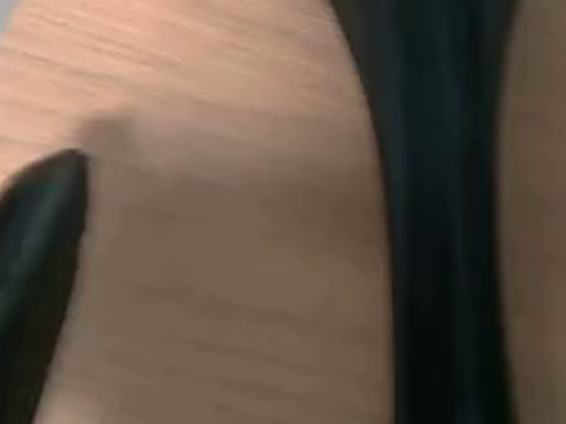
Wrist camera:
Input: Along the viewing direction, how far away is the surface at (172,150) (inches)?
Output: About 5.4 inches.
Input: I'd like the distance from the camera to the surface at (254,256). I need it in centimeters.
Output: The camera is 13.2 centimeters from the surface at (254,256).
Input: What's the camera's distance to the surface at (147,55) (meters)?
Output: Estimated at 0.140 meters.
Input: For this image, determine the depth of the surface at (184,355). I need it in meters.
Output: Depth: 0.129 meters.
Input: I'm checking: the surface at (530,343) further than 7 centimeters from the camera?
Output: Yes
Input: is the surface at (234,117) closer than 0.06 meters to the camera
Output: No
